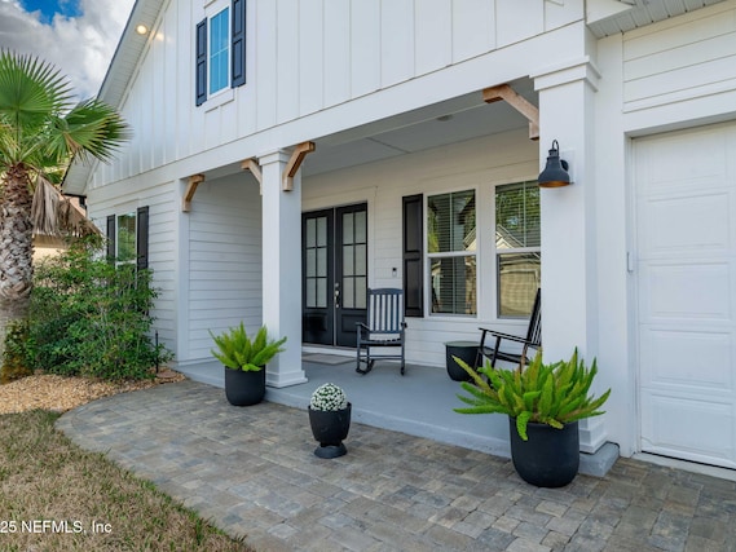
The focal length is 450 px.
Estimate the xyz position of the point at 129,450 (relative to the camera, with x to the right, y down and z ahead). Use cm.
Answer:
(-170, 125, 329)

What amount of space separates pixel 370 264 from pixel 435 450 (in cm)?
318

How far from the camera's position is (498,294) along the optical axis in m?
4.78

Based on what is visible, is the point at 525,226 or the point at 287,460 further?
the point at 525,226

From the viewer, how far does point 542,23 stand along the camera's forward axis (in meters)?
2.88

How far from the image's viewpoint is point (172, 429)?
12.2 feet

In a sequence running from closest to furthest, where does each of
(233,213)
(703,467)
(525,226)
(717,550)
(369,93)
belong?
(717,550)
(703,467)
(369,93)
(525,226)
(233,213)

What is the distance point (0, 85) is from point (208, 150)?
207 cm

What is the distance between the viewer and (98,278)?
5472 millimetres

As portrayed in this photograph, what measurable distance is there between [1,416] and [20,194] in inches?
106

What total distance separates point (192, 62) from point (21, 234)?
2.98 m

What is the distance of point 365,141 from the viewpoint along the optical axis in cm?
485

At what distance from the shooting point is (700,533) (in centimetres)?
199

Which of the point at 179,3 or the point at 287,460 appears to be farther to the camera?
the point at 179,3

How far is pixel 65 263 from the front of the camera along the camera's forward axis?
579cm

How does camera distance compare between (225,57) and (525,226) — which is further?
(225,57)

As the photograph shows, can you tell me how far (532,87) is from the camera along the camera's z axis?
10.2ft

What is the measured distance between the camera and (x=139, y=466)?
2992 mm

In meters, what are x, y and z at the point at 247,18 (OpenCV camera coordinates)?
(-1.35, -2.91, 5.15)

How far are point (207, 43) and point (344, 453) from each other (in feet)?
17.4

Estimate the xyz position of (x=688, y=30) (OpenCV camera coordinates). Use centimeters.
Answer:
(190, -145, 260)

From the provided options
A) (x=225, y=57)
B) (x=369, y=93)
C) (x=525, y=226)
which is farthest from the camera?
(x=225, y=57)

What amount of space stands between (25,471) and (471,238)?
4.26 metres
